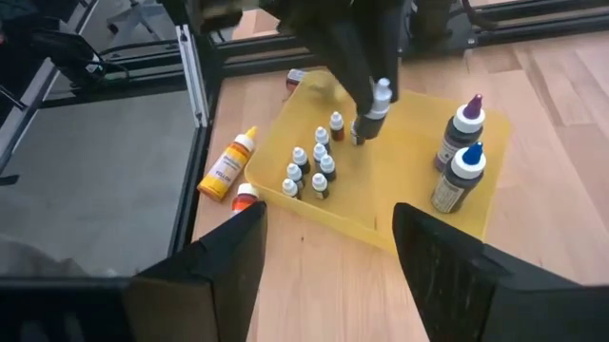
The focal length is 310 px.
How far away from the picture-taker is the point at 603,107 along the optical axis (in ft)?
1.289

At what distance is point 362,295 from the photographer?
32.7 centimetres

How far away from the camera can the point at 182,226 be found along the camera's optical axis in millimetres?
411

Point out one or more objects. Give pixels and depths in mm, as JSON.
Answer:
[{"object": "little bottles", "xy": [328, 164], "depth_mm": 370}]

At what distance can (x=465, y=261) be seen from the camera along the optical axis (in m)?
0.067

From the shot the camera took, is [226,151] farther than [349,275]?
Yes

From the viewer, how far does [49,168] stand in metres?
1.706

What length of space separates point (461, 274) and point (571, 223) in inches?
14.40

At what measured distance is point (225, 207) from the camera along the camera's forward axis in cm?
41.3

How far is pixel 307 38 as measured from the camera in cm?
20.0

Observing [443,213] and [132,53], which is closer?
[443,213]

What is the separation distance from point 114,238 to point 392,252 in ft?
4.742

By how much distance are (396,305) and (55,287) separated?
0.335 metres

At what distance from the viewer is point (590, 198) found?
34.0 centimetres

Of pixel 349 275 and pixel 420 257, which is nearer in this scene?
pixel 420 257

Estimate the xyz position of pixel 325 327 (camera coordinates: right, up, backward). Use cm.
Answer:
(2.3, -16.4, -31.8)

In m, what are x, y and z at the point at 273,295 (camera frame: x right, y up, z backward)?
(-0.034, -0.142, -0.343)

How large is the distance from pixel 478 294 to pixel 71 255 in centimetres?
175.8
